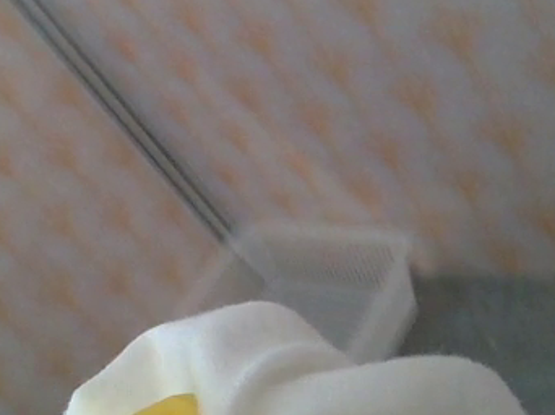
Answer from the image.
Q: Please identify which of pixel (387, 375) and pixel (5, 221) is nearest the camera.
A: Pretty sure it's pixel (387, 375).
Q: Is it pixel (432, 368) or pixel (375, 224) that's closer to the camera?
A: Should be pixel (432, 368).
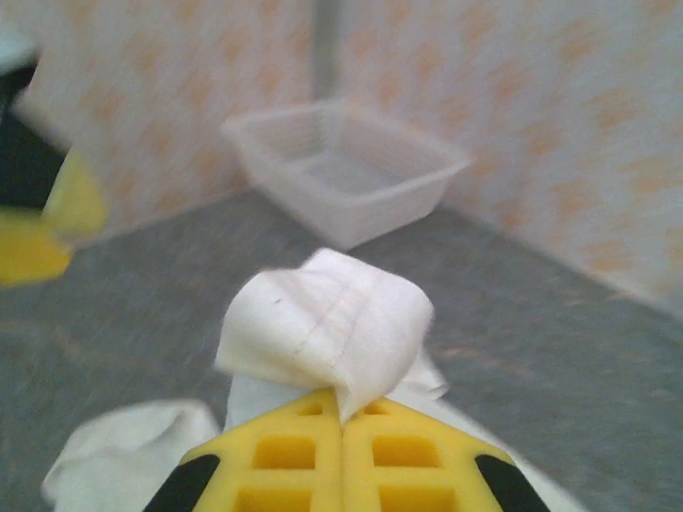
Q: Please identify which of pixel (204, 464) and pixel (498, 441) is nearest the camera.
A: Pretty sure it's pixel (204, 464).
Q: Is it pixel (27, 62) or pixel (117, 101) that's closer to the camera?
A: Should be pixel (27, 62).
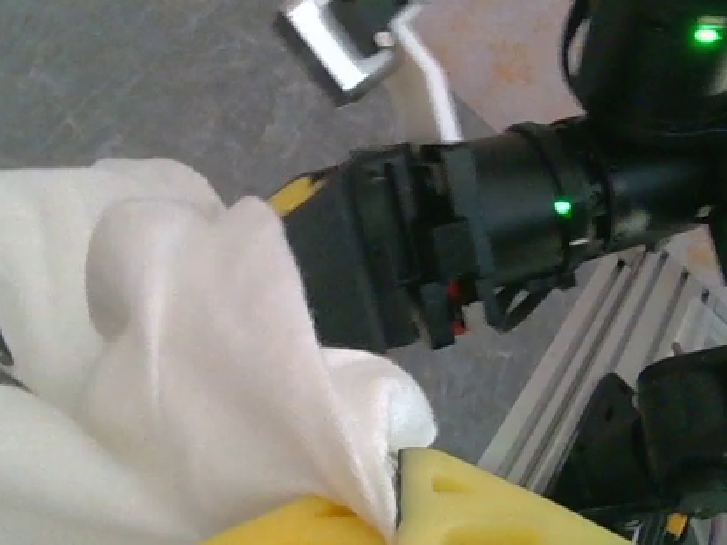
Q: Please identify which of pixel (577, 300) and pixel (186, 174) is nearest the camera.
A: Pretty sure it's pixel (186, 174).
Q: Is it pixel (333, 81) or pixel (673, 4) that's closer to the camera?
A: Should be pixel (673, 4).
